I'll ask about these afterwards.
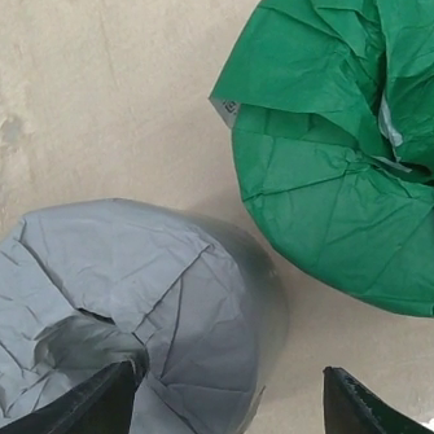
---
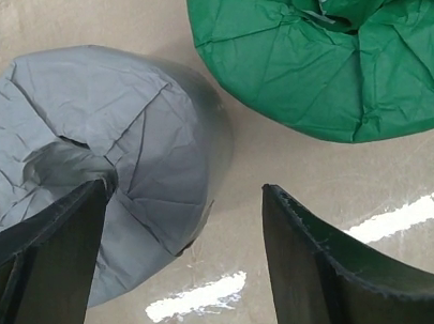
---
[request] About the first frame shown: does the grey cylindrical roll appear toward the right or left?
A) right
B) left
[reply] B
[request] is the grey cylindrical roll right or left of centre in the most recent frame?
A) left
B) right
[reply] A
